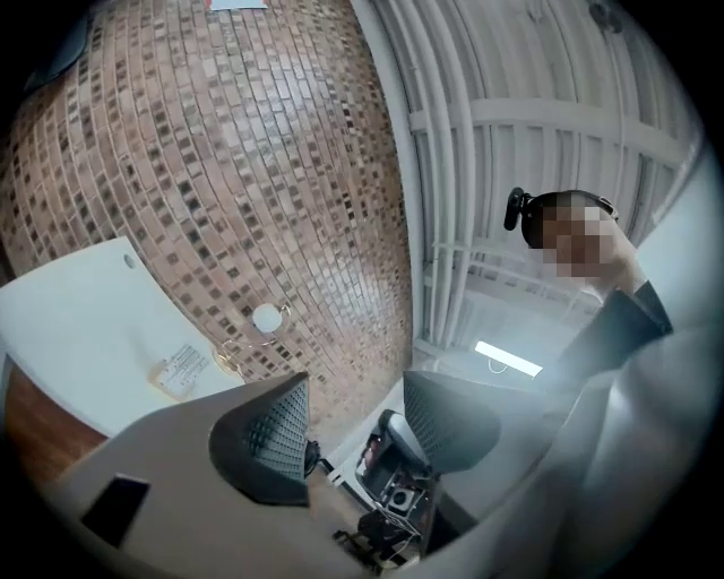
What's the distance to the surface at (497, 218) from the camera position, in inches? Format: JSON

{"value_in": 50.7}

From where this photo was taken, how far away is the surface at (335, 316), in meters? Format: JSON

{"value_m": 1.170}

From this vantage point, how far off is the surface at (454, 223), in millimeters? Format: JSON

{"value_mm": 1241}

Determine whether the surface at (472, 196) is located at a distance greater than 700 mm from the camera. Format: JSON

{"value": true}

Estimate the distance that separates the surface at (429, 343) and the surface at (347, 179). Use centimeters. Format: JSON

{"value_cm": 246.3}

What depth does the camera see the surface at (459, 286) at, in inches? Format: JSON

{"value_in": 61.8}

